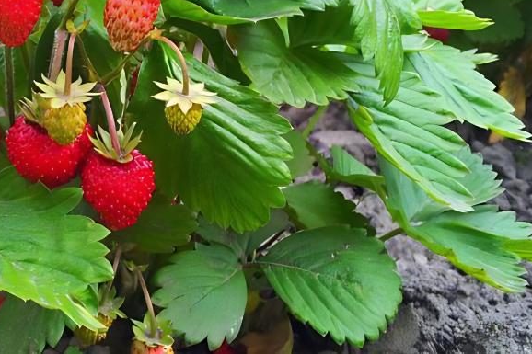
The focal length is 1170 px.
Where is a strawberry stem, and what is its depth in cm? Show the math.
Pixel: (110, 122)
Edge pixels: (100, 84), (120, 158)
Apparent span = sqrt((120 - 100)^2 + (158 - 84)^2) = 77 px
Real span ≈ 1.6 cm
Distance = focal length * real span / apparent span = 1170 * 1.6 / 77 = 24.3 cm
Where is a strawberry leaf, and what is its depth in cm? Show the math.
Pixel: (216, 147)
Edge pixels: (143, 62), (270, 208)
Apparent span = sqrt((270 - 143)^2 + (208 - 62)^2) = 194 px
Real span ≈ 4.3 cm
Distance = focal length * real span / apparent span = 1170 * 4.3 / 194 = 25.9 cm
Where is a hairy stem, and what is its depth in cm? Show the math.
Pixel: (9, 84)
Edge pixels: (8, 47), (11, 124)
Apparent span = sqrt((11 - 8)^2 + (124 - 47)^2) = 77 px
Real span ≈ 1.7 cm
Distance = focal length * real span / apparent span = 1170 * 1.7 / 77 = 25.8 cm
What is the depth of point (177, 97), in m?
0.23
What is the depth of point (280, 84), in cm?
26.5
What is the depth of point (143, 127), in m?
0.26
